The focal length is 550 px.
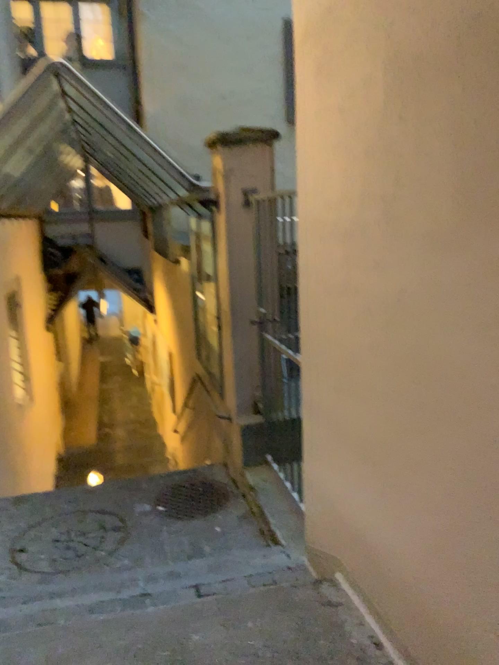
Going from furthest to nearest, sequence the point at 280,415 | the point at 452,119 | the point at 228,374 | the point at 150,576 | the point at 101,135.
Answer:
1. the point at 101,135
2. the point at 228,374
3. the point at 280,415
4. the point at 150,576
5. the point at 452,119

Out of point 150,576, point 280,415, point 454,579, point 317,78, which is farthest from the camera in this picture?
point 280,415

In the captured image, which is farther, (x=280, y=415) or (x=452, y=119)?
(x=280, y=415)

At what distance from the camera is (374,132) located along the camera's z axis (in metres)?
1.52

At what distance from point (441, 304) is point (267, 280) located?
2265mm

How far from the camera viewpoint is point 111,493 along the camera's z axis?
3.84m

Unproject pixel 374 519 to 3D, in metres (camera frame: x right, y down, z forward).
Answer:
(0.39, 0.61, 1.73)

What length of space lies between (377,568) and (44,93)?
329 centimetres

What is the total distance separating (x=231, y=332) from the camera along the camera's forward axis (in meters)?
3.63

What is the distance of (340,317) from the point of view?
6.15 ft

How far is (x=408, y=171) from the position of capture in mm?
1365

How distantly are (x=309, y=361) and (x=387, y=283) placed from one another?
754 millimetres

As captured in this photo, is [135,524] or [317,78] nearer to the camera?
[317,78]

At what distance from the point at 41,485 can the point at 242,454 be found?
1.51 meters

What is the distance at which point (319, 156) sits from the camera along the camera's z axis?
1.88m

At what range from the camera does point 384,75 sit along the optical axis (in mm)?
1436

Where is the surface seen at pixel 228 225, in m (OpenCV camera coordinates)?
(-0.13, -0.64, 3.60)

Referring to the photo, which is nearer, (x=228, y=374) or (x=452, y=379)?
(x=452, y=379)

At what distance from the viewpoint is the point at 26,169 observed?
13.1 ft

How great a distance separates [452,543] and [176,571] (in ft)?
5.39

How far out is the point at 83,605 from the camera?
219 cm

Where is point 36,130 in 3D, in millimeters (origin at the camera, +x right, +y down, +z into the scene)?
(-1435, -1323, 3750)

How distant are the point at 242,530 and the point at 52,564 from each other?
103 centimetres
